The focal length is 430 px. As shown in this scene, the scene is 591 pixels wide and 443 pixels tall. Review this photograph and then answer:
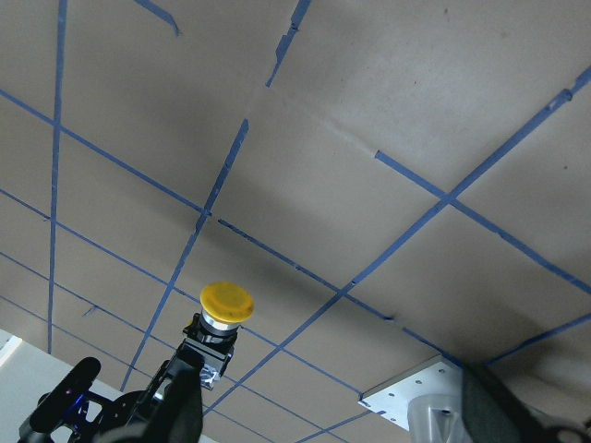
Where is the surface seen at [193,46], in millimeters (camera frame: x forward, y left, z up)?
(453, 109, 187)

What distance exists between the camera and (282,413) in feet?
3.353

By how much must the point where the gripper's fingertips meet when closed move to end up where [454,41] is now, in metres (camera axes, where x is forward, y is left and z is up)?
(0.218, -0.127, 0.218)

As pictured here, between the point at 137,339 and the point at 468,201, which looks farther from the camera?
the point at 137,339

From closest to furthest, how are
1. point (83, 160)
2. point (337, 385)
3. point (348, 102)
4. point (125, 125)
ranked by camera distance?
point (348, 102), point (125, 125), point (83, 160), point (337, 385)

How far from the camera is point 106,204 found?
2.232 feet

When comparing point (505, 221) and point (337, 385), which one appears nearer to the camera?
point (505, 221)

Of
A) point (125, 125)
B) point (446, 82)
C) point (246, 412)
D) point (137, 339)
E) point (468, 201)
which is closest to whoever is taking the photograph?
point (446, 82)

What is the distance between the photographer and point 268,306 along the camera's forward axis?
74.1 centimetres

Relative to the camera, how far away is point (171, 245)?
706 mm

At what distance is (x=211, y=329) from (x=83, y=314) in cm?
58.7

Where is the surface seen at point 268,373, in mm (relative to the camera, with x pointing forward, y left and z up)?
(903, 60, -317)

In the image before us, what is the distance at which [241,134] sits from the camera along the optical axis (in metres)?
0.513

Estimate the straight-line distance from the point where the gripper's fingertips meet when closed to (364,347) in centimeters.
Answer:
61.0

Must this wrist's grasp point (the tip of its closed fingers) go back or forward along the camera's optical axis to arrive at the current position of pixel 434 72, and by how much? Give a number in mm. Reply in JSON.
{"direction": "forward", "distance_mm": 240}

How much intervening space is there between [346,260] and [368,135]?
0.206m

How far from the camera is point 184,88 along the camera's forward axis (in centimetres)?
49.2

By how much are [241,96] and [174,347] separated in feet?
2.232

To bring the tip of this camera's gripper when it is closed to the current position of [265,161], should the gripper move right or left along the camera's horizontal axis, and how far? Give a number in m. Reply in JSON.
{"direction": "left", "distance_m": 0.051}

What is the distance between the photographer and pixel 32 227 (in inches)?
31.06

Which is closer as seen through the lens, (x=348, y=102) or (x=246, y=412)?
(x=348, y=102)

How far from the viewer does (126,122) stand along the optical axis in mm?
552

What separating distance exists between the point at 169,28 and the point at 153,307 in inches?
23.01

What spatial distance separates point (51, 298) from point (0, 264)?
0.416 feet

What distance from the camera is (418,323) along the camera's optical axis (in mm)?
652

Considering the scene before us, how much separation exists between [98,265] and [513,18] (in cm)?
76.5

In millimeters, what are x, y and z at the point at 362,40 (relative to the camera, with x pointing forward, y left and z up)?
(400, -61, 170)
